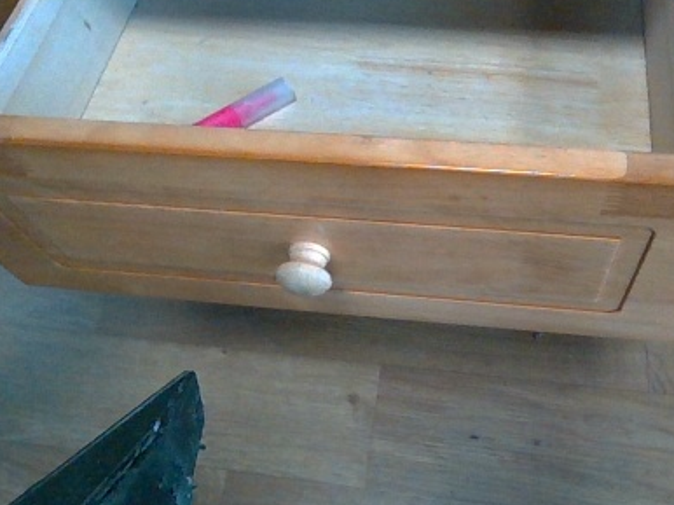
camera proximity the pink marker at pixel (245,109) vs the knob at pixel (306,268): The knob
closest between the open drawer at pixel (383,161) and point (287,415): The open drawer at pixel (383,161)
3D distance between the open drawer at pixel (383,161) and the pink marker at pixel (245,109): 0.166 meters
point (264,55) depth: 0.427 meters
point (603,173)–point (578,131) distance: 0.149 meters
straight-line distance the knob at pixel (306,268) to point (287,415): 0.357 meters
